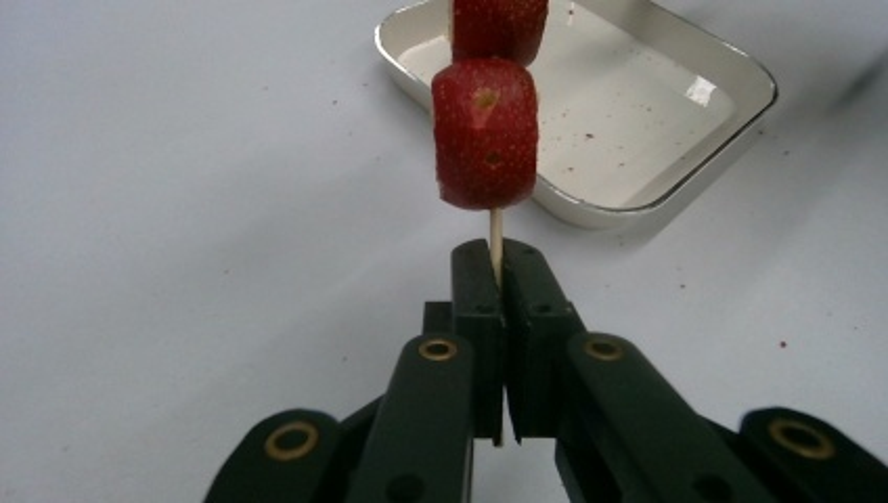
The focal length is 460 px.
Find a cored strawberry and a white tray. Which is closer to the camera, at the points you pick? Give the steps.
Cored strawberry: pixel (482, 89), depth: about 7.1 cm
White tray: pixel (654, 95), depth: about 22.4 cm
Comparison: 7.1 < 22.4
Answer: cored strawberry
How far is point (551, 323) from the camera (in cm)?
7.4
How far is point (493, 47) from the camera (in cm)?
8.2
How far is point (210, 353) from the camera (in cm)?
13.5
